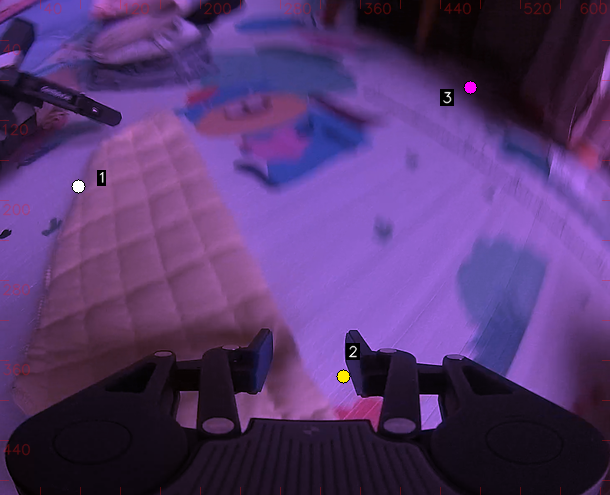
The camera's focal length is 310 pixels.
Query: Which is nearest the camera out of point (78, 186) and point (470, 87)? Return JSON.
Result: {"answer": "point (78, 186)"}
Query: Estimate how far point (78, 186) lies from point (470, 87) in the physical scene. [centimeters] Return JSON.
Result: {"answer_cm": 87.8}
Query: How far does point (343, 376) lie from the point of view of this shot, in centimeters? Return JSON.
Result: {"answer_cm": 18.2}
